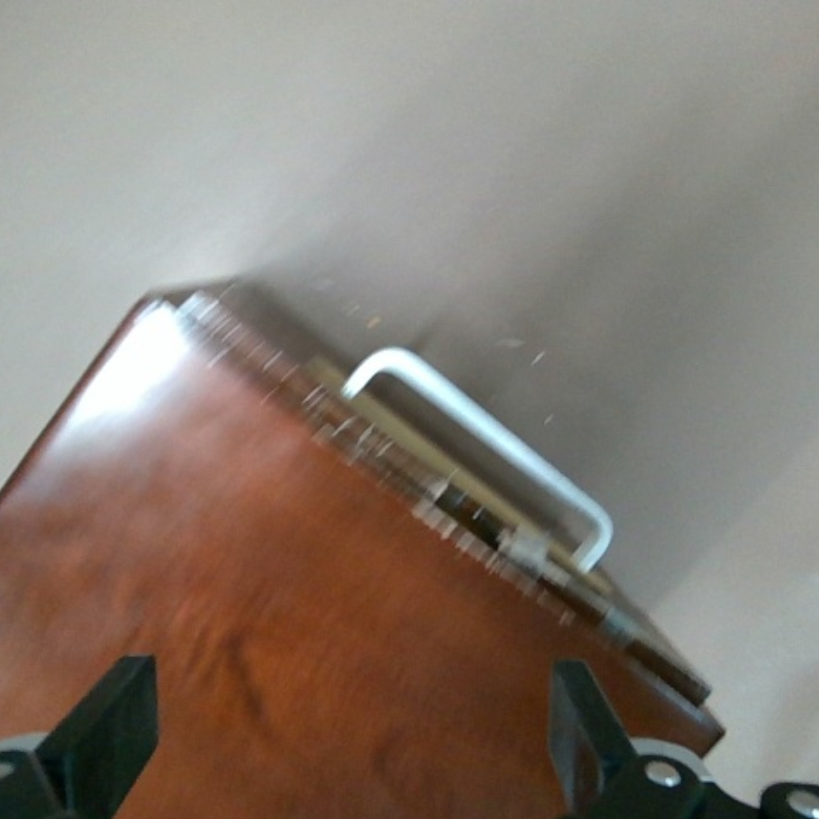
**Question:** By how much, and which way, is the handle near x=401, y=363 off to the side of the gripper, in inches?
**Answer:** Right 0.5 in

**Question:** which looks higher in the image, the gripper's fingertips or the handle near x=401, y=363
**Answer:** The handle near x=401, y=363

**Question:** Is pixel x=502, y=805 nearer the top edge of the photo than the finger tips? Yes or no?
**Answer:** No

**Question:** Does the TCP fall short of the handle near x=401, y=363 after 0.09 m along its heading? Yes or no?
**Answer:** Yes

